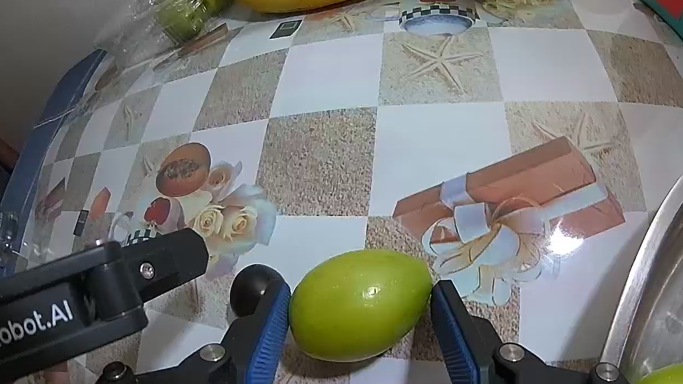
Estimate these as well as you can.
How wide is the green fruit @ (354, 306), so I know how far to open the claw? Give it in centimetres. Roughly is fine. 5 centimetres
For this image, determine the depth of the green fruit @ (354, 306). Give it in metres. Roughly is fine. It's roughly 0.11 metres from the lens.
